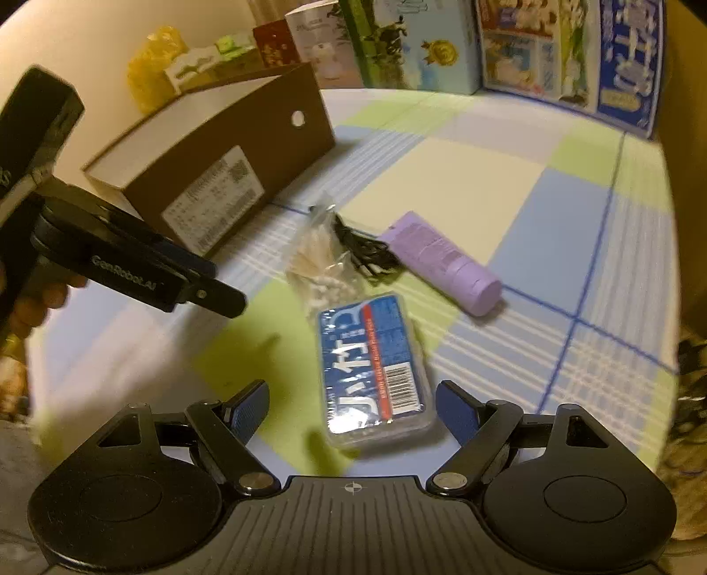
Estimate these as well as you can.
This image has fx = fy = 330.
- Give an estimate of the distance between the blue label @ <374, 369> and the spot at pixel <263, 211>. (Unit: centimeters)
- 24.0 cm
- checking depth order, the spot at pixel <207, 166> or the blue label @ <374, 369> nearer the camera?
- The blue label @ <374, 369>
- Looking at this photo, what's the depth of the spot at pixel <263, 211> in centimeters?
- 33.4 cm
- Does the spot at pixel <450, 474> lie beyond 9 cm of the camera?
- No
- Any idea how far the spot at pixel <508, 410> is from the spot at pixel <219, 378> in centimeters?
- 19.7 cm
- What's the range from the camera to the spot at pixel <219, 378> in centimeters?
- 22.0 cm
